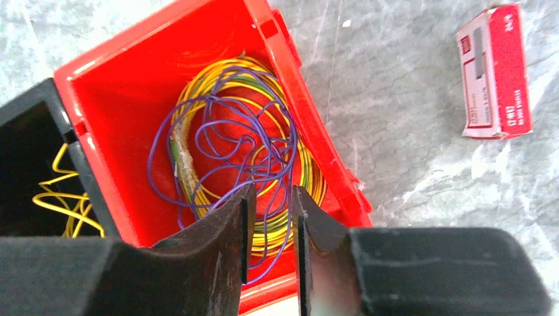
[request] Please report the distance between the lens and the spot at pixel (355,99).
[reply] Roughly 20.2 cm from the viewpoint.
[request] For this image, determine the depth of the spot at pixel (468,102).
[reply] About 18.3 cm from the camera.
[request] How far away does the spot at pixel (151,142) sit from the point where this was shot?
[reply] Looks like 18.7 cm.
